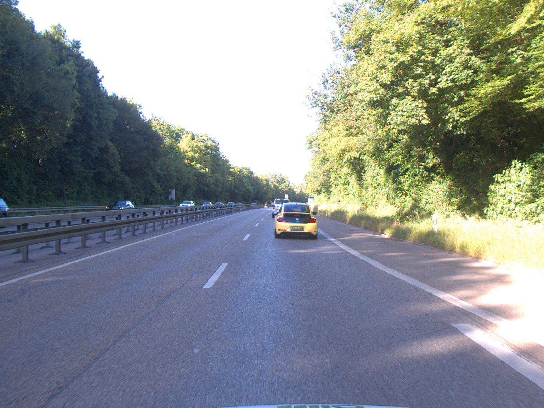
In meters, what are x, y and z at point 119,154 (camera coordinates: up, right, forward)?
(6.10, -19.48, 71.16)

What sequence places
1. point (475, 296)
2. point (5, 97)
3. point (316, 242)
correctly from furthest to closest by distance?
point (5, 97) → point (316, 242) → point (475, 296)

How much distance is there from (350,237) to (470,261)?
9364 mm

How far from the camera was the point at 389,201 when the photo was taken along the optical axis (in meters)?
42.6

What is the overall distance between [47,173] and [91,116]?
7780 mm

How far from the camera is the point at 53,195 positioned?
5913cm

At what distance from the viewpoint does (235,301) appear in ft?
27.6

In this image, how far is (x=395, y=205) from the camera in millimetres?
40731

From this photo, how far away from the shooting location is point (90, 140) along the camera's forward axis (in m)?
69.5

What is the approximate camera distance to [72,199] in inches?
2500

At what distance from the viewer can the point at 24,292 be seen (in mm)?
8997

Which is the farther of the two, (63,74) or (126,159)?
(126,159)

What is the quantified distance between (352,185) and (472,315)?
50.1 m

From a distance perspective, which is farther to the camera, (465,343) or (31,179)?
(31,179)

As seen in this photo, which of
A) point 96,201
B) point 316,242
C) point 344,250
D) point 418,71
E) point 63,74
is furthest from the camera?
point 96,201

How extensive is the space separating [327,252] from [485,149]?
1528 centimetres

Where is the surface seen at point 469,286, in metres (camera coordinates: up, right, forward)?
(-1.50, 3.74, 10.30)

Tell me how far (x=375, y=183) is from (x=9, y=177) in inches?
1299

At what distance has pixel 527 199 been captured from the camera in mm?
20072

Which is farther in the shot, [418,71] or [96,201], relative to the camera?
[96,201]

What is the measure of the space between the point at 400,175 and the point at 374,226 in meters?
8.56

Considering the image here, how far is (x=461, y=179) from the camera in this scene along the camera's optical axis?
94.7ft

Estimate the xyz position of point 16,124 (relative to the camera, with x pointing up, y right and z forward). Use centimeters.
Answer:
(690, -2337, 5114)
